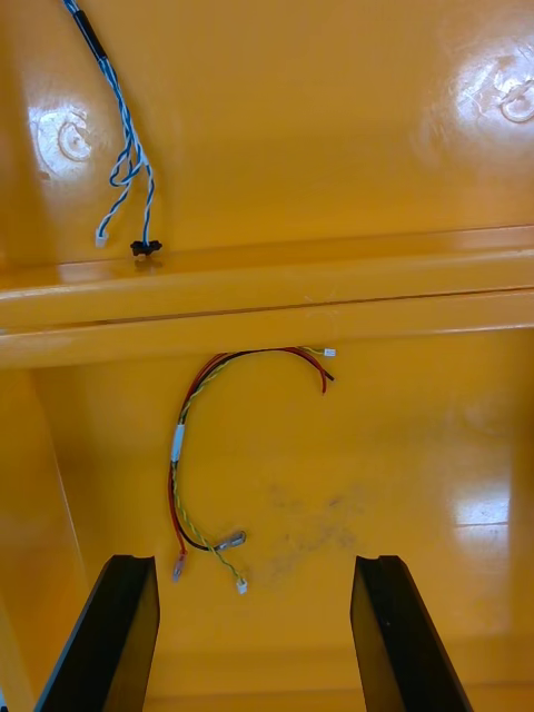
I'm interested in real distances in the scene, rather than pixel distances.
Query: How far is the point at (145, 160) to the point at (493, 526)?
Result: 284 mm
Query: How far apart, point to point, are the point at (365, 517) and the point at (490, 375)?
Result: 110 mm
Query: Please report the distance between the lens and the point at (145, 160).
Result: 205 mm
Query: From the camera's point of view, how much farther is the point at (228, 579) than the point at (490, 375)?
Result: 40 mm
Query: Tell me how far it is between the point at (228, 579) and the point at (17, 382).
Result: 174 mm
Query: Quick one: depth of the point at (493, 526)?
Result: 265 mm
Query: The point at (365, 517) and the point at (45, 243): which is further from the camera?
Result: The point at (365, 517)
